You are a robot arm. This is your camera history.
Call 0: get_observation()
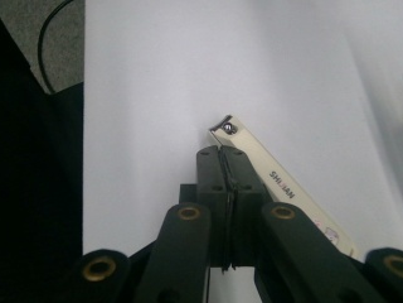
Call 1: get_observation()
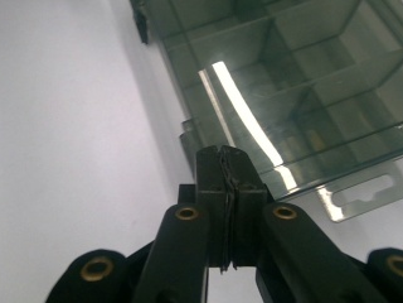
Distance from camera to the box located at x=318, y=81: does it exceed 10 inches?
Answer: nope
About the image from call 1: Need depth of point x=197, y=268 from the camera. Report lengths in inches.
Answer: 2.1
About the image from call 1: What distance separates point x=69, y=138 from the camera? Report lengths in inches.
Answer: 7.2
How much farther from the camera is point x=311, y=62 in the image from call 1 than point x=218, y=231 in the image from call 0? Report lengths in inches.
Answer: 4.6
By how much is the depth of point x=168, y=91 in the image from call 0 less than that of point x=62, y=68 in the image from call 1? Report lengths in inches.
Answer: 3.2
